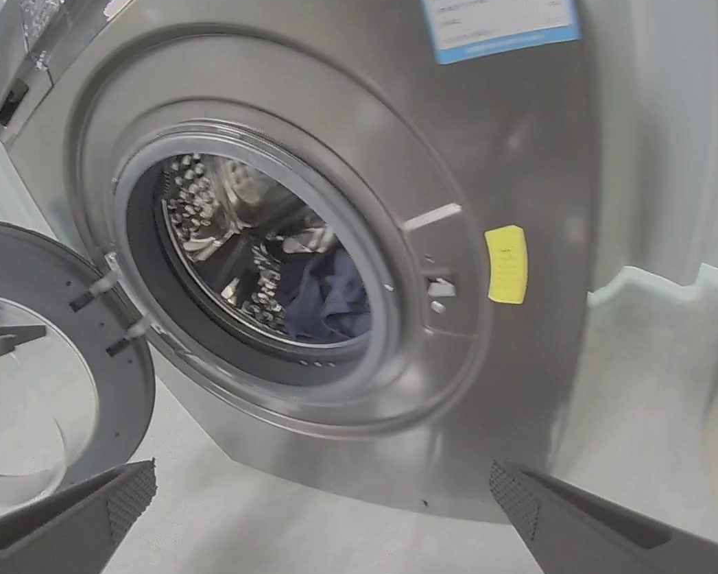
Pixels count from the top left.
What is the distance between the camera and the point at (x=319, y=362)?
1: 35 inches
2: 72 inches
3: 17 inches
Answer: 3
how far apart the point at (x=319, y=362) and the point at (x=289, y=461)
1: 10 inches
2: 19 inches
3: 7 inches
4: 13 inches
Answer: 1
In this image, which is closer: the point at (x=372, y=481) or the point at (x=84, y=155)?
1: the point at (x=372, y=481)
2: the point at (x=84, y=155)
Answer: 2
